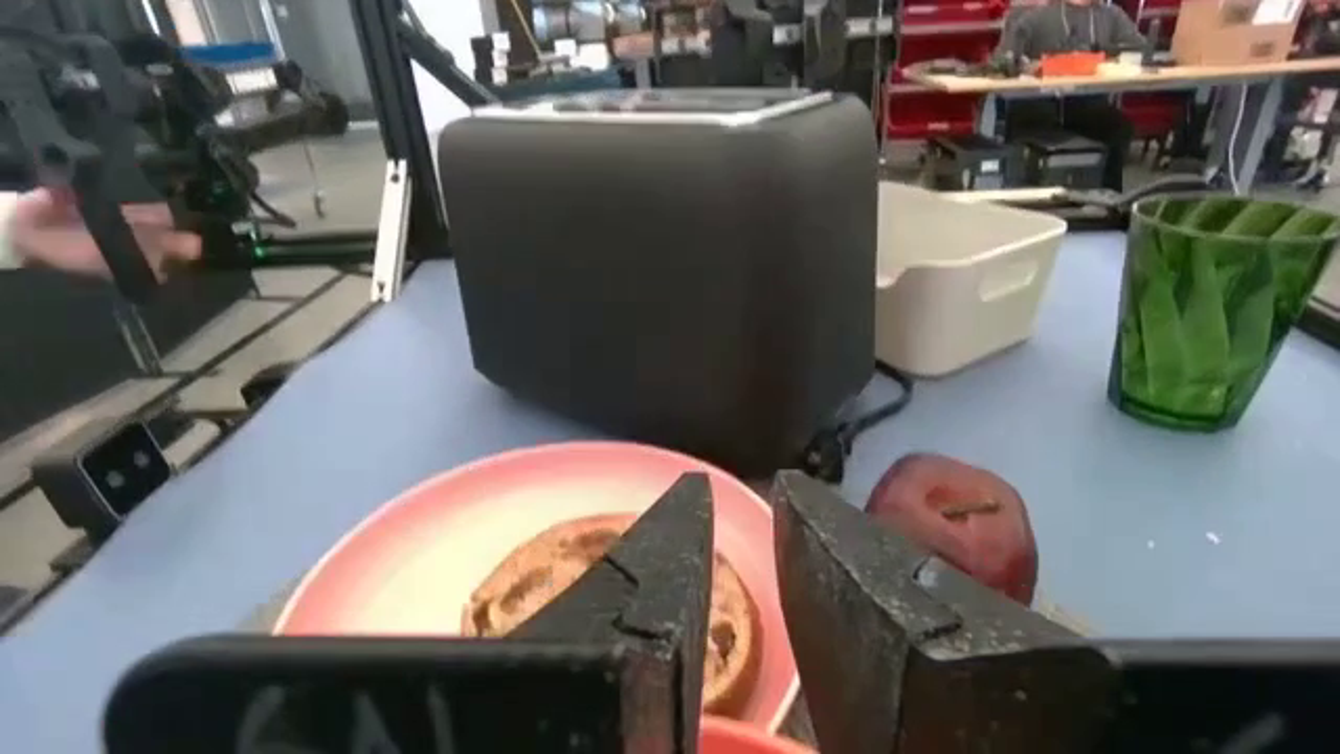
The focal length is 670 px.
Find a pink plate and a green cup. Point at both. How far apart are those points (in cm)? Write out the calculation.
Pink plate: pixel (392, 583), depth ≈ 28.0 cm
Green cup: pixel (1225, 252), depth ≈ 32.4 cm
Offset across the image ≈ 41.5 cm
Depth offset = 32.4 − 28.0 = 4.4 cm
Total distance = √(offset across the image² + depth offset²) = √(41.5² + 4.4²) = 41.7 cm
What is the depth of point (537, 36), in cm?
259.2
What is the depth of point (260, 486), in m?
0.38
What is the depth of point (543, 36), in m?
2.58
